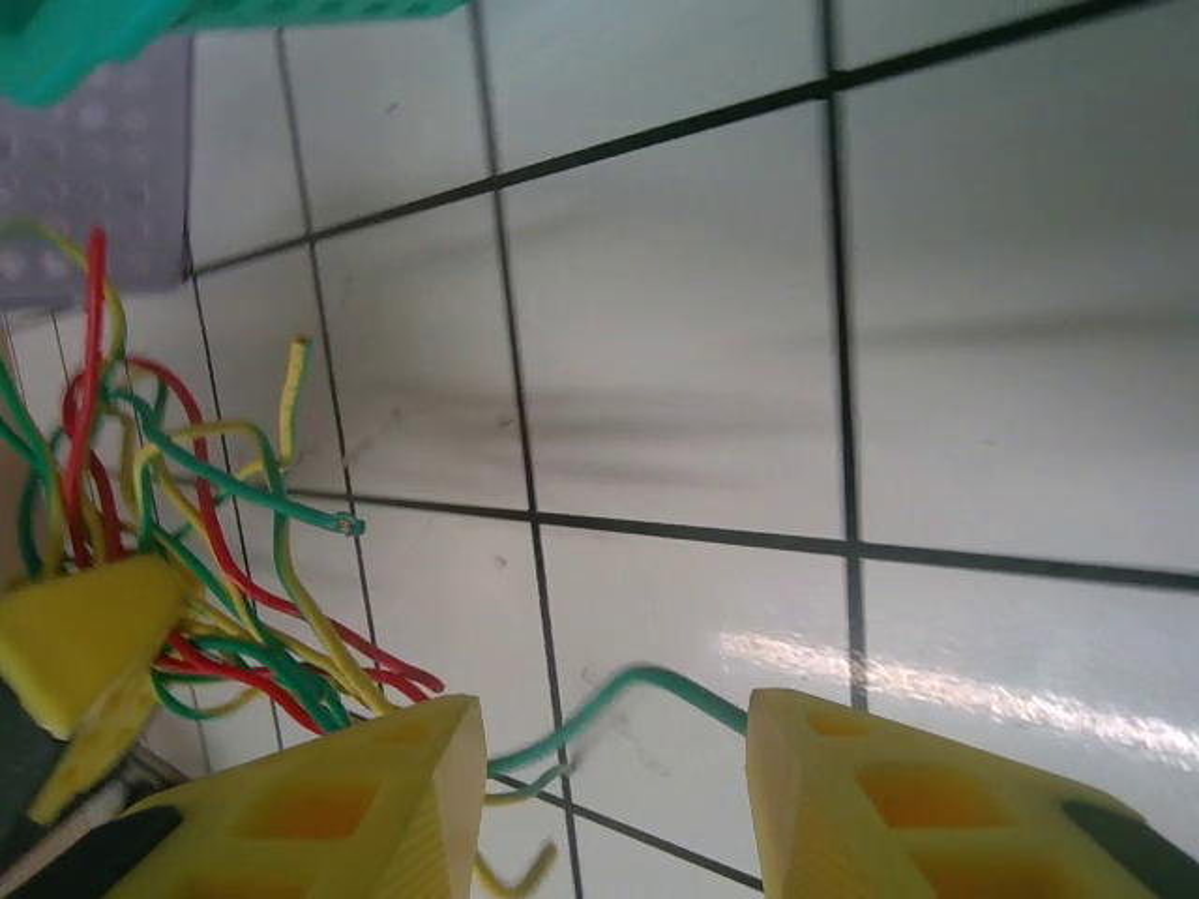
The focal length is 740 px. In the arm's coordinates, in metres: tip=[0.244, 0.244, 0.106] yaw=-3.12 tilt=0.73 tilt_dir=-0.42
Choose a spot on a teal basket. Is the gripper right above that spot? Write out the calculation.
Teal basket: pixel (51, 38)
Going straight down, the gripper lands at: (878, 548)
Offset right in the picture: about -0.113 m
Offset up in the picture: about 0.103 m
Picture right, in the arm's axes = (cos(yaw), sin(yaw)) = (cos(-3.12), sin(-3.12)) = (-1.000, -0.022)
Picture up, in the arm's axes = (-sin(yaw), cos(yaw)) = (0.022, -1.000)
Move = offset right * picture right + offset up * picture up = -0.113 * (-1.000, -0.022) + 0.103 * (0.022, -1.000) = (0.115, -0.101) m
Target = tip + move = (0.244, 0.244) + (0.115, -0.101) = (0.359, 0.143) m
Distance to move = sqrt(0.115^2 + (-0.101)^2) = 0.153 m
Lined up (within 0.02 m)? 0.153 >= 0.02, so no
